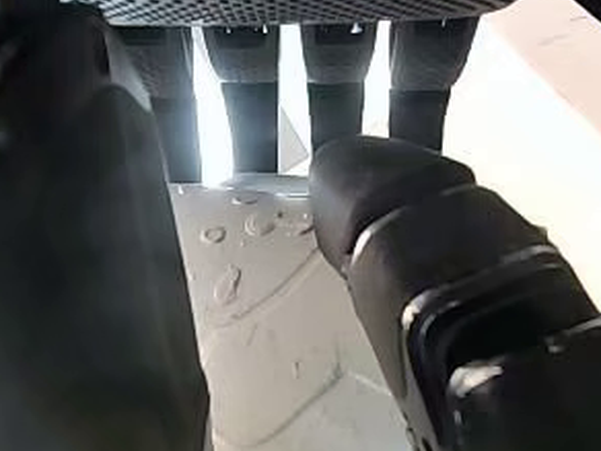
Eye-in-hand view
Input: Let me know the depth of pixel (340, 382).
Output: approximately 9.2 centimetres
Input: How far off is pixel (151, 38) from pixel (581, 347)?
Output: approximately 9.1 centimetres
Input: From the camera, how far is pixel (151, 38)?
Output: approximately 11.6 centimetres
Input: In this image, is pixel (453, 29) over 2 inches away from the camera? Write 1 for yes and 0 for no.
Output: 1
